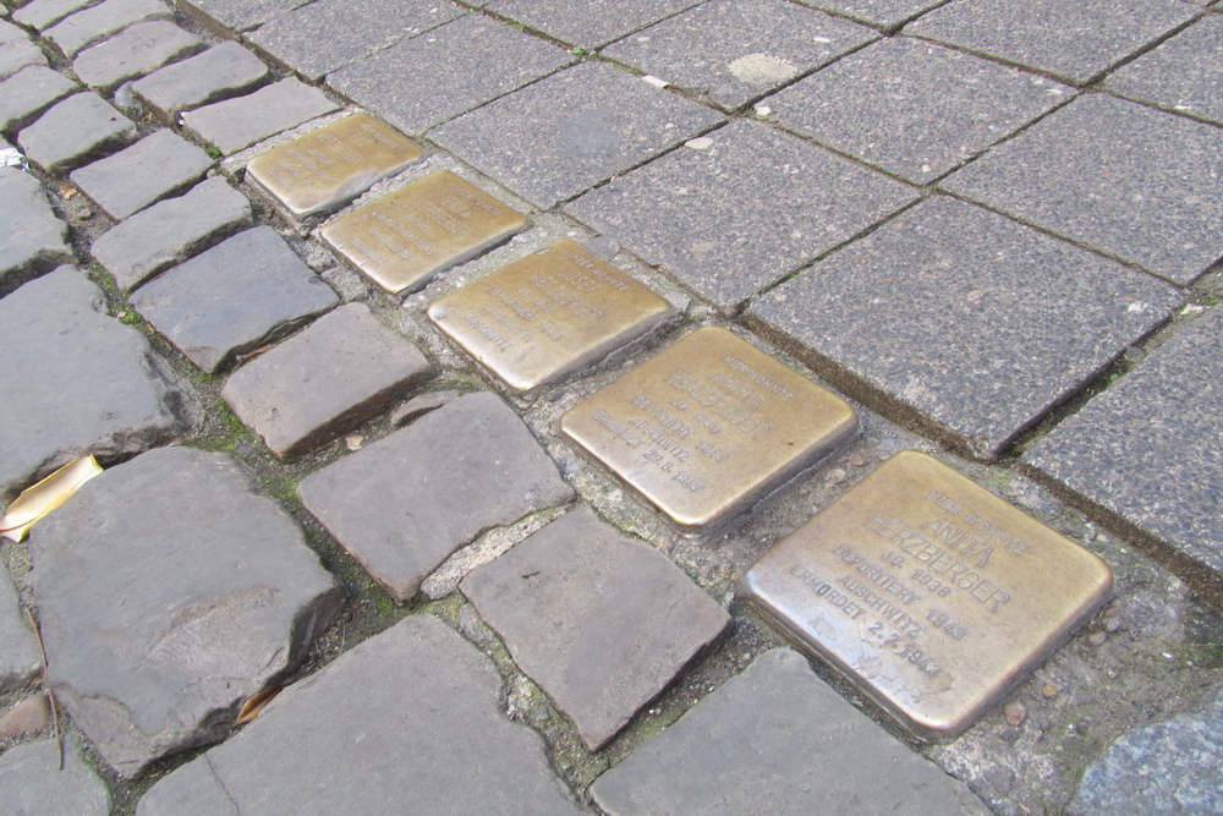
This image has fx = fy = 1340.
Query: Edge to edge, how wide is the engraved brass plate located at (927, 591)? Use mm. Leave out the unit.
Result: 108
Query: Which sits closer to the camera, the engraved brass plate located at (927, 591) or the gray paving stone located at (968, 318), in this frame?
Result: engraved brass plate
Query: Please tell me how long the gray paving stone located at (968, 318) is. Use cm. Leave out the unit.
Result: 19.6
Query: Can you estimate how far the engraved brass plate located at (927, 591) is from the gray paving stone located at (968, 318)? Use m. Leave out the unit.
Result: 0.170
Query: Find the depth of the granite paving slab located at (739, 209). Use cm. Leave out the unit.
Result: 74.1
